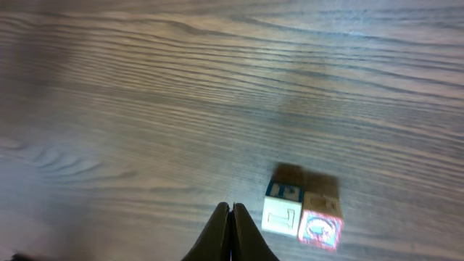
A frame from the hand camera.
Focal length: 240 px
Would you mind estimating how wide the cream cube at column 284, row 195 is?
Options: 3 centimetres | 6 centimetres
3 centimetres
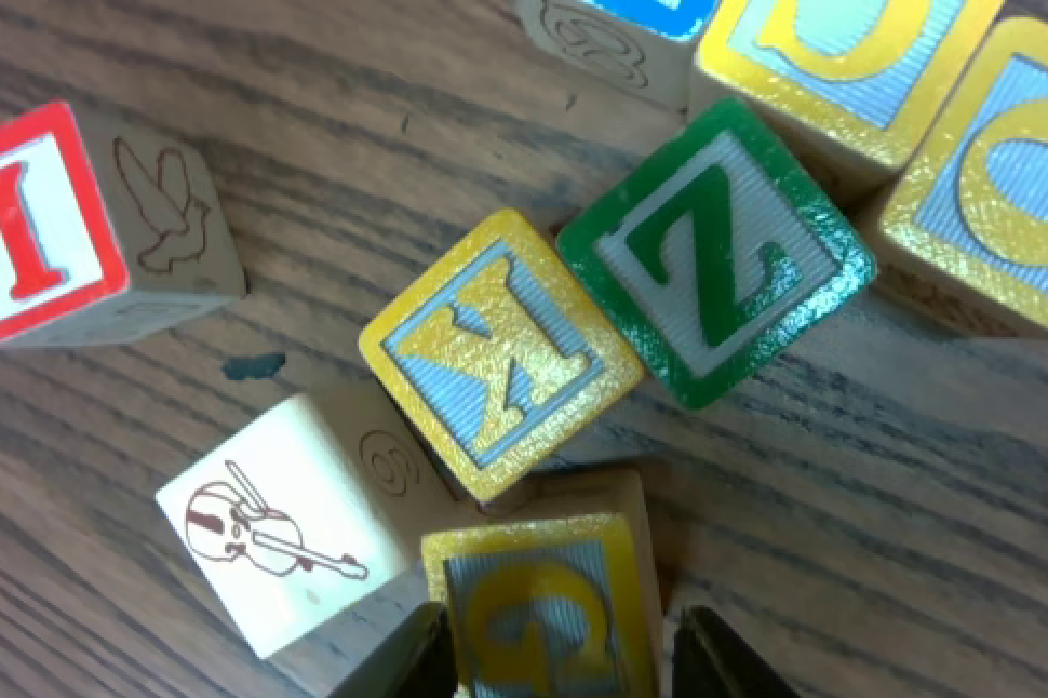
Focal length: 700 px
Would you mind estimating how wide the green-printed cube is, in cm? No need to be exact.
3 centimetres
